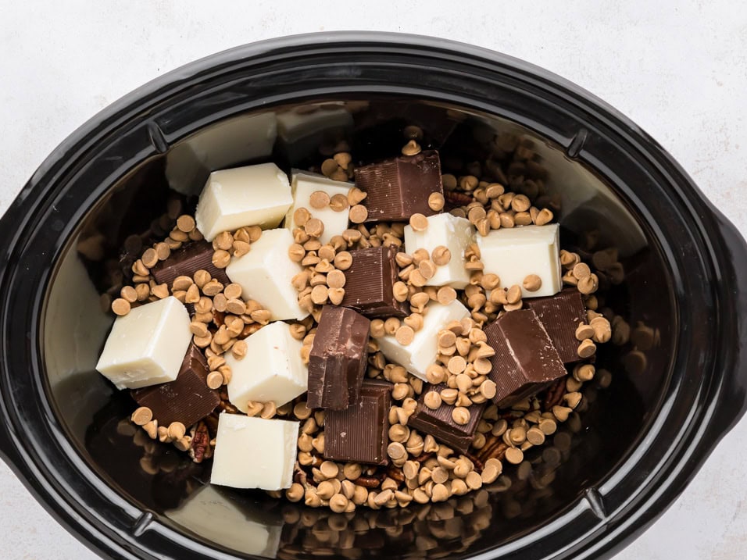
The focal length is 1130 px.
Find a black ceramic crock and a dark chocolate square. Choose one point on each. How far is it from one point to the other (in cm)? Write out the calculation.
Black ceramic crock: at (362, 551), depth ≈ 52.9 cm
Dark chocolate square: at (522, 356), depth ≈ 53.5 cm
Gap in the image plane ≈ 11.8 cm
Depth gap = 53.5 − 52.9 = 0.6 cm
Total distance = √(gap in the image plane² + depth gap²) = √(11.8² + 0.6²) = 11.8 cm
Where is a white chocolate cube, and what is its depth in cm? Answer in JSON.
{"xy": [243, 199], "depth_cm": 55.0}
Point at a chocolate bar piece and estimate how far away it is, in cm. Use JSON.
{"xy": [337, 358], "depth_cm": 53.1}
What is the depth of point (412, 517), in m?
0.556
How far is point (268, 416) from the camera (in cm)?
55.8
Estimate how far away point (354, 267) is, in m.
0.553
